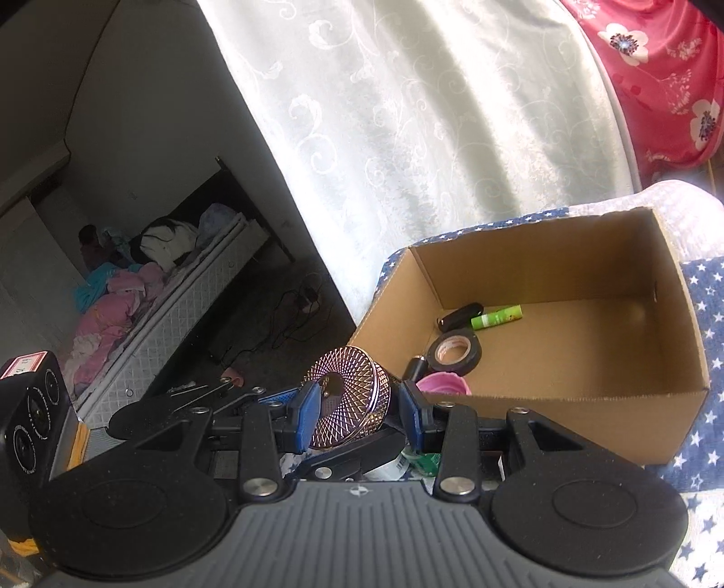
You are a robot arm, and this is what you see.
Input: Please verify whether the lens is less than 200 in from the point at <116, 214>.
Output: yes
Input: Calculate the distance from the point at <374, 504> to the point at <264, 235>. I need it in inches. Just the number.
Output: 93.5
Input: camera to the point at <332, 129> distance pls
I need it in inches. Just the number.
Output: 20.8
